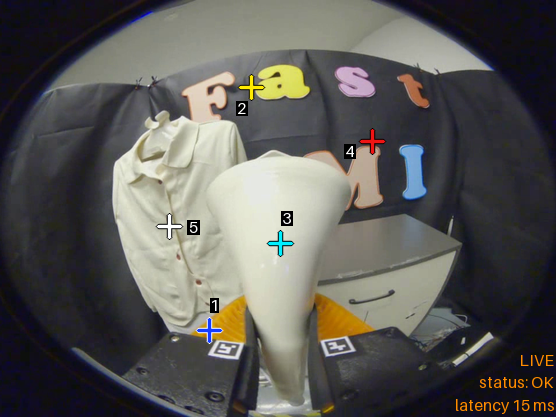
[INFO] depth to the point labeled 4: 683 millimetres
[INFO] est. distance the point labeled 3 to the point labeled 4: 798 millimetres
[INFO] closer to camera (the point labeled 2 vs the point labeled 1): the point labeled 1
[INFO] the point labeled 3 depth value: 97 millimetres
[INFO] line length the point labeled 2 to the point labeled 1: 896 millimetres
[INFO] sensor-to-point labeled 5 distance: 355 millimetres
